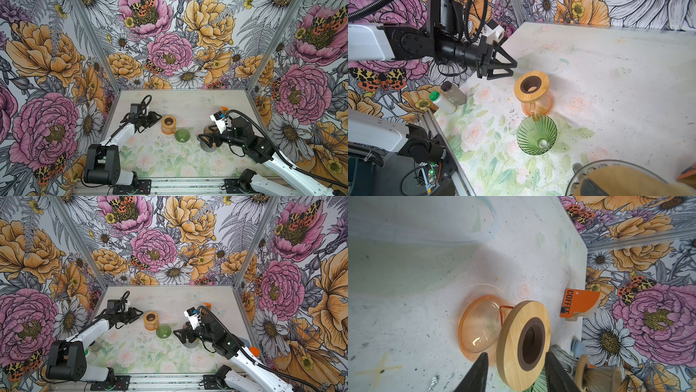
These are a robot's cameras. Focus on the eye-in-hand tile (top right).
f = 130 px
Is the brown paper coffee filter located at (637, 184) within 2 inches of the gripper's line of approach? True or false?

False

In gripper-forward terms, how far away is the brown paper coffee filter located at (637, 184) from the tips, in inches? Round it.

About 1 inch, forward only.

